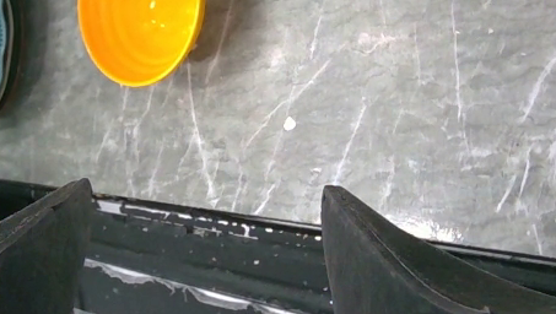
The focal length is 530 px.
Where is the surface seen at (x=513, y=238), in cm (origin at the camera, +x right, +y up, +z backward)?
(13.7, -4.7, -33.1)

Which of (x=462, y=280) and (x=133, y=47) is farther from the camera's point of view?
(x=133, y=47)

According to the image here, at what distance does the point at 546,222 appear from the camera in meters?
0.321

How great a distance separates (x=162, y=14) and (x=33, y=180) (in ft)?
0.874

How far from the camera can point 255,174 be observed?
1.356 feet

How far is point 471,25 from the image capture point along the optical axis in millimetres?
323

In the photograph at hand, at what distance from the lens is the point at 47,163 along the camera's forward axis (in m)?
0.540

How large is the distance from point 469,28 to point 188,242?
275 mm

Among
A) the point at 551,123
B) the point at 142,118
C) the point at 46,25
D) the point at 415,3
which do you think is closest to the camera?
the point at 551,123

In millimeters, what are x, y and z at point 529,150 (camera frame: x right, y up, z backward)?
(143, 4, -320)

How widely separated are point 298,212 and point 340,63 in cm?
11.4

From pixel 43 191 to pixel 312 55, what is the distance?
340 millimetres

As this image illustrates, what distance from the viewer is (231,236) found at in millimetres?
433

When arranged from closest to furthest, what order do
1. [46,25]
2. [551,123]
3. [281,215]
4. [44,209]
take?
[44,209] < [551,123] < [281,215] < [46,25]

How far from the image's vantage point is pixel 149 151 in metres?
0.466

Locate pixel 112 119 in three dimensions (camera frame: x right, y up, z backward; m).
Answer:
(-0.155, 0.035, -0.483)

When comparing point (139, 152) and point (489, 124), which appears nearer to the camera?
point (489, 124)

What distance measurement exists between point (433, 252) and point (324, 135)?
28.4 centimetres

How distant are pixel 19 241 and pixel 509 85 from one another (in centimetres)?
29.3

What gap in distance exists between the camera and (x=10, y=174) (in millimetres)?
577

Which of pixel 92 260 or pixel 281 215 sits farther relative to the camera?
pixel 92 260

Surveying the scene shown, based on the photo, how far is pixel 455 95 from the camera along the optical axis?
33.4cm

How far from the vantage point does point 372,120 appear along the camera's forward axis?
362 millimetres
